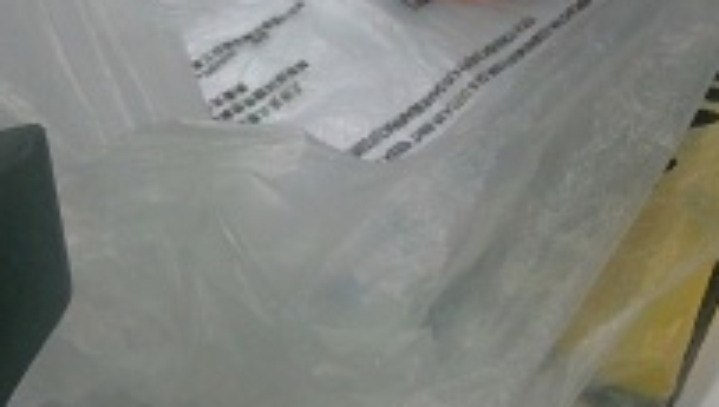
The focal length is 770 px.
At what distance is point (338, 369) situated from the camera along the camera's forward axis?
10.2 centimetres

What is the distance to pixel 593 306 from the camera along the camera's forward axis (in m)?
0.138

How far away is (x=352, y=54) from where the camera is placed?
8.74 inches

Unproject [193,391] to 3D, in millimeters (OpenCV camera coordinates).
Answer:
(-24, 27, 112)

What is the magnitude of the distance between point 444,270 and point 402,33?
126 millimetres

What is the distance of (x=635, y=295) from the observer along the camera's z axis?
0.471 feet

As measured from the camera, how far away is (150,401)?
0.376 feet

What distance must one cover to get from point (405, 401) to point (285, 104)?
11.5cm

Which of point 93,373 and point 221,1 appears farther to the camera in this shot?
point 221,1

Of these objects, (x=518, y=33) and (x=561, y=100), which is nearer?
(x=561, y=100)

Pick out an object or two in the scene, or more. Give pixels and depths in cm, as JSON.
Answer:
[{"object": "packet", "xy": [664, 267], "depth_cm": 14.9}]

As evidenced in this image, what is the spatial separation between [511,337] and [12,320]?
0.251 ft

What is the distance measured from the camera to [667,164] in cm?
15.2

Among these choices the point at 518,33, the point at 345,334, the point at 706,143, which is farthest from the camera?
the point at 518,33

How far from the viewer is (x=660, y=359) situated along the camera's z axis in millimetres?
151

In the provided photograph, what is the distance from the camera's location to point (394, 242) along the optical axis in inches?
4.57

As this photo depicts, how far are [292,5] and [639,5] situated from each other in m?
0.109

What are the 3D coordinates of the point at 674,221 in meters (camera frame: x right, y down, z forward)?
(0.064, 0.003, 0.154)
